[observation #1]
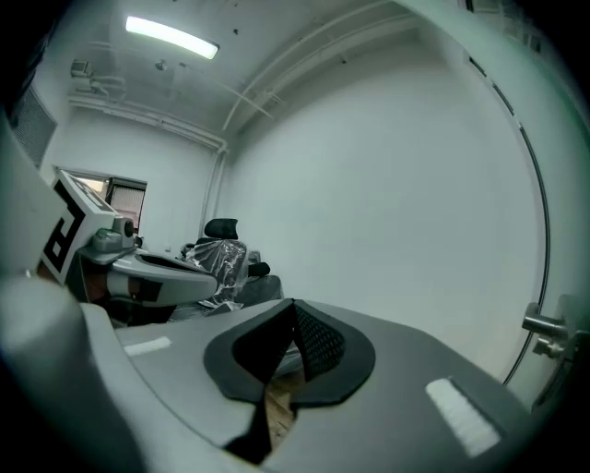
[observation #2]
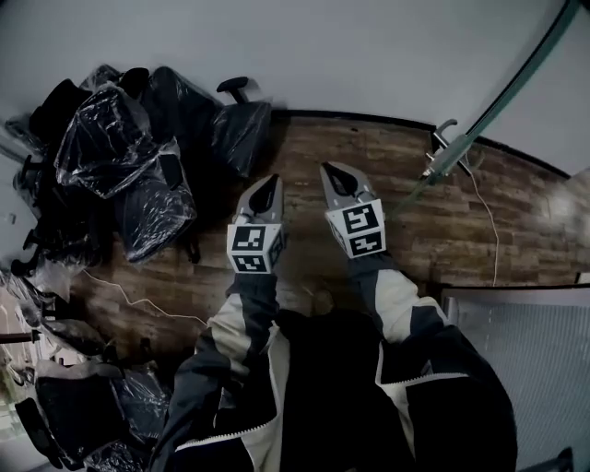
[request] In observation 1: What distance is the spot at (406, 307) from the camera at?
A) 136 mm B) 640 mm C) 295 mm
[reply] B)
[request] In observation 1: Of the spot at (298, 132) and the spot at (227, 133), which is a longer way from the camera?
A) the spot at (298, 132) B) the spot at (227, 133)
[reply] B)
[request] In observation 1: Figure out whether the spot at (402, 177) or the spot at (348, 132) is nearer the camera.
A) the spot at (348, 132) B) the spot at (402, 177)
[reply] B)
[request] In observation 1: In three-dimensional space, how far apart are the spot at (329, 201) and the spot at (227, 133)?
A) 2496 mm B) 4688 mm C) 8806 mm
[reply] A)
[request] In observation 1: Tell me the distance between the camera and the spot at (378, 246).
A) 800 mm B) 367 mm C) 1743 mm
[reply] A)
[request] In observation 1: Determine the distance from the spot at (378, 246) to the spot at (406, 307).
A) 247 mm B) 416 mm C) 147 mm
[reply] B)
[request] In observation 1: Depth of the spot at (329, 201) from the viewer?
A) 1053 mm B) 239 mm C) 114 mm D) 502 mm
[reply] A)
